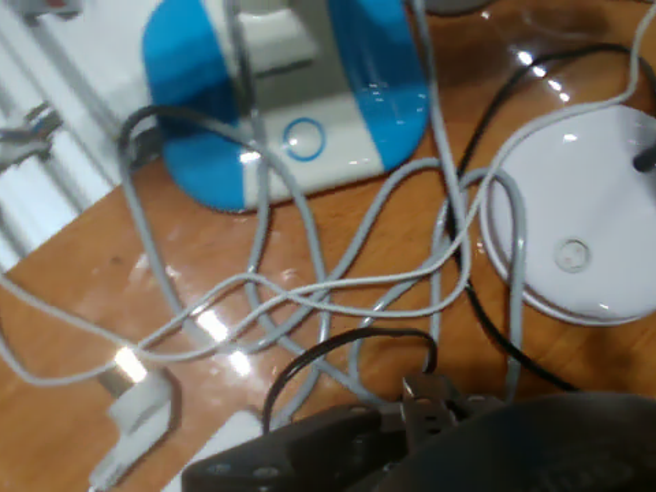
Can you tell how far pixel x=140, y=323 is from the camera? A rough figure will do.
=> The distance from the camera to pixel x=140, y=323 is 15 inches.
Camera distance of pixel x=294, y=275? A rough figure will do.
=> Looking through the camera, pixel x=294, y=275 is about 15 inches away.
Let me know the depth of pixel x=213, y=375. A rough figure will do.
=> Pixel x=213, y=375 lies at roughly 15 inches from the camera.
